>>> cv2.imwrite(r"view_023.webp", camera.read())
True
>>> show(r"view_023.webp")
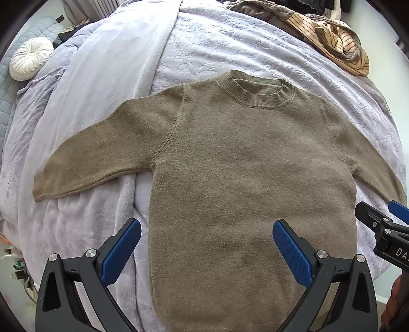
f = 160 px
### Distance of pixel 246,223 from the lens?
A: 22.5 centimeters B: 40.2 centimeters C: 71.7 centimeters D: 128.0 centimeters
A

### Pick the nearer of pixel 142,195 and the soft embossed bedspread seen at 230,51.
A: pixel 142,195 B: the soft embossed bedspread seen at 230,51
A

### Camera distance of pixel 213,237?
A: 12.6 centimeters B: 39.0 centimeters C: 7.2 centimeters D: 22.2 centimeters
D

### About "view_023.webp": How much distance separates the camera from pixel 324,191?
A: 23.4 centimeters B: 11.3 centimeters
A

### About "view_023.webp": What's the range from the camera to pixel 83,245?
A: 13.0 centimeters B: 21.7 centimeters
B

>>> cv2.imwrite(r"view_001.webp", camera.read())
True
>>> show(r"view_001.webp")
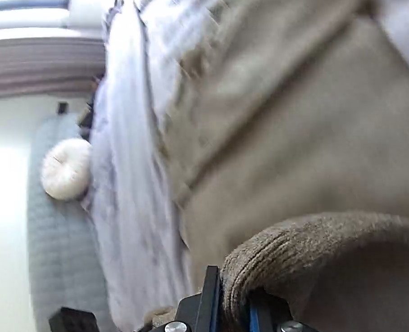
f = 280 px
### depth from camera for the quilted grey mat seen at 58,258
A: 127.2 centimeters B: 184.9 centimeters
A

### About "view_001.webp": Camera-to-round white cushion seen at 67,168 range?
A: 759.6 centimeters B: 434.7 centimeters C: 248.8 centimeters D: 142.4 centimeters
D

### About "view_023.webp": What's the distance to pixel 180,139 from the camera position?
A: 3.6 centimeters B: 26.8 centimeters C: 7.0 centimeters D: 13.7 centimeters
B

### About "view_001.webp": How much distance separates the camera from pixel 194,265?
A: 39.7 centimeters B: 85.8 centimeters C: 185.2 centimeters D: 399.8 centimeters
A

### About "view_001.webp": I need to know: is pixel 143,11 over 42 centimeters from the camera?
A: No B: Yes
B

